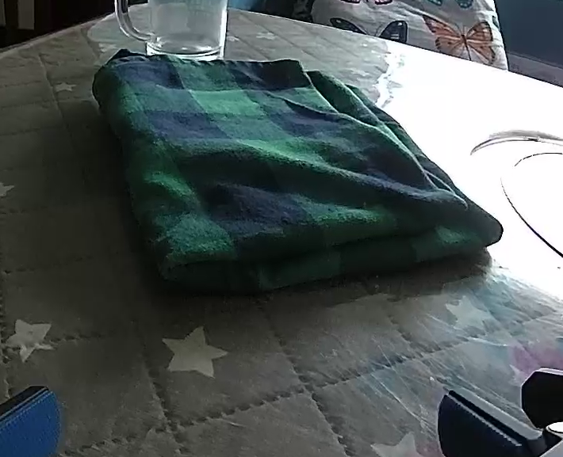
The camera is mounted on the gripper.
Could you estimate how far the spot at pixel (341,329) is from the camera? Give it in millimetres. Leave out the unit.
259
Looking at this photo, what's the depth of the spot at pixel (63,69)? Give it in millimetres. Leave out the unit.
516
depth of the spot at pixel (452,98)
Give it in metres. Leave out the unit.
0.571
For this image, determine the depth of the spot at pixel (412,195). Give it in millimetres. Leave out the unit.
301
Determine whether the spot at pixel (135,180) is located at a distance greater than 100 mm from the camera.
yes
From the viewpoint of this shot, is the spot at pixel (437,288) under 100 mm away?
no
